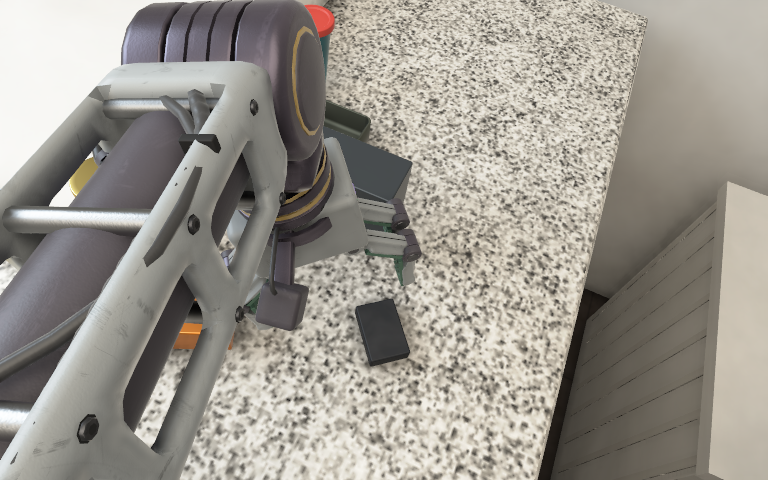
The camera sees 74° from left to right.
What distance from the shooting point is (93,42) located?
676 millimetres

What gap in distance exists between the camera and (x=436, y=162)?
648 mm

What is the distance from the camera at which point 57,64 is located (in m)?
0.647

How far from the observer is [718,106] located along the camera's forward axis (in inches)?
40.74

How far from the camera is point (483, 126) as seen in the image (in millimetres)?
692

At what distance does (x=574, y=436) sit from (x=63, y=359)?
1.382 meters

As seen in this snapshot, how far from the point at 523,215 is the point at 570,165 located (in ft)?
0.378

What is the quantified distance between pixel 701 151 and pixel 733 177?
0.100 meters

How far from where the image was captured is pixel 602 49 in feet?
2.674

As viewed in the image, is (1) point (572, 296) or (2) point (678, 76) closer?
(1) point (572, 296)

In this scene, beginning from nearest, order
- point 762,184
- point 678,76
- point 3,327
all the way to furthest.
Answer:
point 3,327 → point 678,76 → point 762,184

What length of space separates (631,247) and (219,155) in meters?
1.475

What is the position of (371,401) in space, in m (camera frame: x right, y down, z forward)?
(-0.012, 0.151, 0.479)

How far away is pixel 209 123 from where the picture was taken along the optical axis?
166 millimetres

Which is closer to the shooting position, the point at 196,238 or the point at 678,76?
the point at 196,238

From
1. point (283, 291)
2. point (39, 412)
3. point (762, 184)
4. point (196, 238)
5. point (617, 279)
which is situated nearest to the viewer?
point (39, 412)

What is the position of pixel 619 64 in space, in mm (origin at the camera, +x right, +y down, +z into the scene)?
(368, -274, 799)

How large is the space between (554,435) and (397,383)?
108.5 centimetres

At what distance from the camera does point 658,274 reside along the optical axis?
120.7 centimetres

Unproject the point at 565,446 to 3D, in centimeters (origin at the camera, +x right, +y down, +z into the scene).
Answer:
(47.0, 53.5, 132.4)

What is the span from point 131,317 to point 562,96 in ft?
2.410

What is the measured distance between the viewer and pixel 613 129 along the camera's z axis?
71.7cm
